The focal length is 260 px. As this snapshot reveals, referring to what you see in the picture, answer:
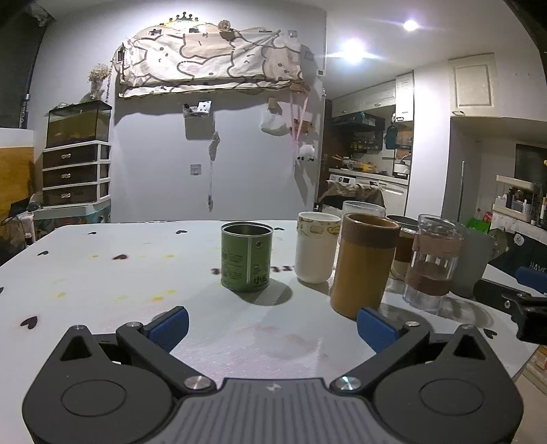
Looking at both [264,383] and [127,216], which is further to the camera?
[127,216]

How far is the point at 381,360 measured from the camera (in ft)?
0.229

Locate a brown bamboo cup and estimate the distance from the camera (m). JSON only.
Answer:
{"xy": [363, 265], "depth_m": 0.276}

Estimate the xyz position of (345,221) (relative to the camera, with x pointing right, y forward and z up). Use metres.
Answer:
(0.084, 0.284, 0.032)

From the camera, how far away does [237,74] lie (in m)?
1.038

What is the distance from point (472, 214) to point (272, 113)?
186.0 cm

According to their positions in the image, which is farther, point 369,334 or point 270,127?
point 270,127

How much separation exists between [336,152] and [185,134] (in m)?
2.817

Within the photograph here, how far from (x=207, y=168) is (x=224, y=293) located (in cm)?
102.0

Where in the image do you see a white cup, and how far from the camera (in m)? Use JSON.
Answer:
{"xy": [316, 246], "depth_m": 0.356}

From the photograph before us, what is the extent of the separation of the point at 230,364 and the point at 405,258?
12.32 inches

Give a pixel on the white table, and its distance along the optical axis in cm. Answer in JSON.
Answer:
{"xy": [102, 272], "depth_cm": 35.5}

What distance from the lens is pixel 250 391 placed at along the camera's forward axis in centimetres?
5.8

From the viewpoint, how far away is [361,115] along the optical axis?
104.47 inches

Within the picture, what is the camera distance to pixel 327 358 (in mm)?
230

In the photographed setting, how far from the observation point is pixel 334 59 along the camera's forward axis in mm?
1757

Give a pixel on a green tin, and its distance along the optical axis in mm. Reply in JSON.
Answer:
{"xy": [246, 256], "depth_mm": 330}

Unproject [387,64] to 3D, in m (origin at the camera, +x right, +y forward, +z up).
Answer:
(1.011, 1.629, 1.624)

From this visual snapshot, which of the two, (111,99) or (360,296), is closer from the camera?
(360,296)

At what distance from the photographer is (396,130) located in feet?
8.383

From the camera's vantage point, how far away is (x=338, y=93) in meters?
2.747
